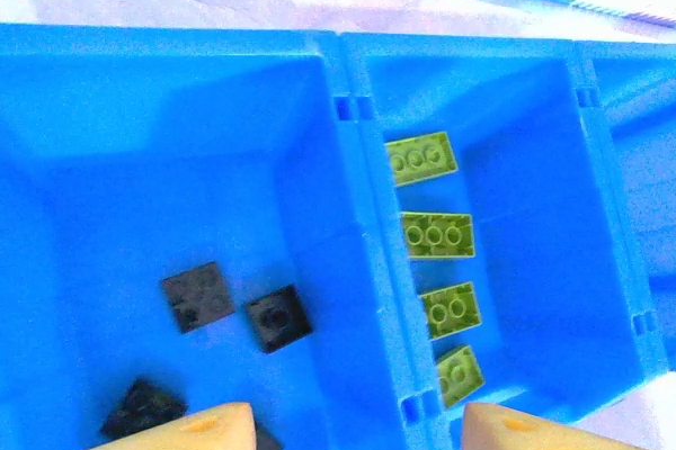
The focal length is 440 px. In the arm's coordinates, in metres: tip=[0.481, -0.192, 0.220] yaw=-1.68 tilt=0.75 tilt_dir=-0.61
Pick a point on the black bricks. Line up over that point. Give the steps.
Black bricks: pixel (278, 318)
Going straight down, the gripper lands at: (227, 373)
Error right in the image ≈ 0.028 m
Error up in the image ≈ 0.033 m
Image right, in the arm's axes = (cos(yaw), sin(yaw)) = (cos(-1.68), sin(-1.68)) = (-0.109, -0.994)
Image up, in the arm's axes = (-sin(yaw), cos(yaw)) = (0.994, -0.109)
Move = error right * image right + error up * image up = 0.028 * (-0.109, -0.994) + 0.033 * (0.994, -0.109) = (0.030, -0.031) m
Goal = tip + move = (0.481, -0.192) + (0.030, -0.031) = (0.511, -0.223) m
Distance to move = sqrt(0.030^2 + (-0.031)^2) = 0.043 m
Lined up already (within 0.02 m)? 0.043 >= 0.02, so no
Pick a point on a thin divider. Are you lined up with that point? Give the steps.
Thin divider: pixel (377, 281)
Going straight down, the gripper lands at: (227, 373)
Error right in the image ≈ 0.045 m
Error up in the image ≈ 0.044 m
Image right, in the arm's axes = (cos(yaw), sin(yaw)) = (cos(-1.68), sin(-1.68)) = (-0.109, -0.994)
Image up, in the arm's axes = (-sin(yaw), cos(yaw)) = (0.994, -0.109)
Move = error right * image right + error up * image up = 0.045 * (-0.109, -0.994) + 0.044 * (0.994, -0.109) = (0.039, -0.050) m
Goal = tip + move = (0.481, -0.192) + (0.039, -0.050) = (0.520, -0.242) m
Distance to move = sqrt(0.039^2 + (-0.050)^2) = 0.063 m
Lined up (within 0.02 m)? 0.063 >= 0.02, so no
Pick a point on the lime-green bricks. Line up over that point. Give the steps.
Lime-green bricks: pixel (437, 236)
Going straight down, the gripper lands at: (227, 373)
Error right in the image ≈ 0.138 m
Error up in the image ≈ 0.092 m
Image right, in the arm's axes = (cos(yaw), sin(yaw)) = (cos(-1.68), sin(-1.68)) = (-0.109, -0.994)
Image up, in the arm's axes = (-sin(yaw), cos(yaw)) = (0.994, -0.109)
Move = error right * image right + error up * image up = 0.138 * (-0.109, -0.994) + 0.092 * (0.994, -0.109) = (0.076, -0.147) m
Goal = tip + move = (0.481, -0.192) + (0.076, -0.147) = (0.557, -0.339) m
Distance to move = sqrt(0.076^2 + (-0.147)^2) = 0.165 m
Lined up already (within 0.02 m)? 0.165 >= 0.02, so no
